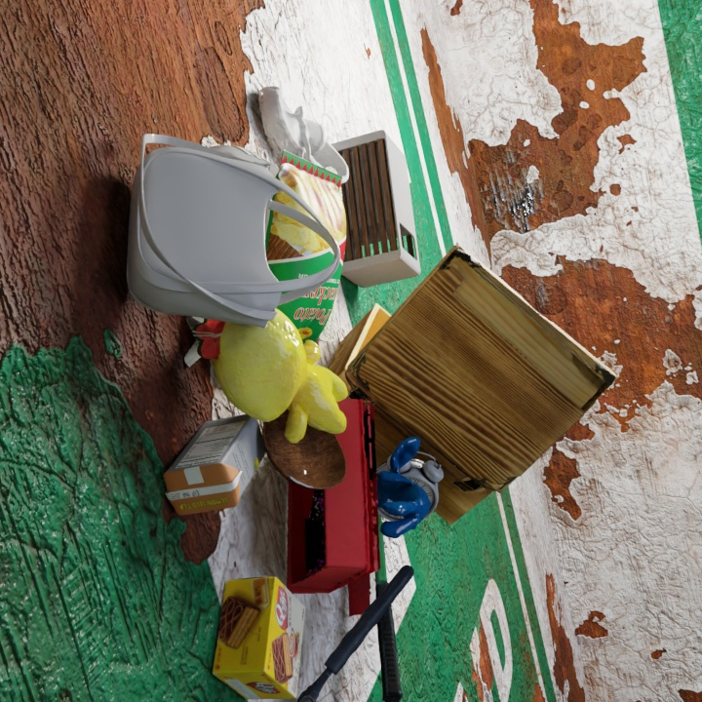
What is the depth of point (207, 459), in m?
0.90
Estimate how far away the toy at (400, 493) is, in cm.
110.7
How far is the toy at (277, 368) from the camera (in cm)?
96.3
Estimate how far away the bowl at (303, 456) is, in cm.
98.6
